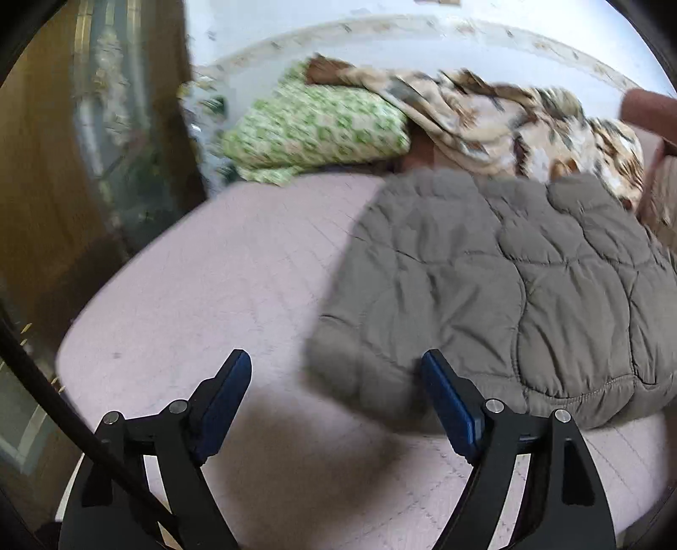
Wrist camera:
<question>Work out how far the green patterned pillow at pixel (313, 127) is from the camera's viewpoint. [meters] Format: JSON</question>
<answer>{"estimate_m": 0.554}</answer>
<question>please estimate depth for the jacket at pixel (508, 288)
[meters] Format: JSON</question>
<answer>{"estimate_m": 0.143}</answer>
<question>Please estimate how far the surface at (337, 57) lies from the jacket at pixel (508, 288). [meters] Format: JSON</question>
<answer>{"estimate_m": 1.002}</answer>
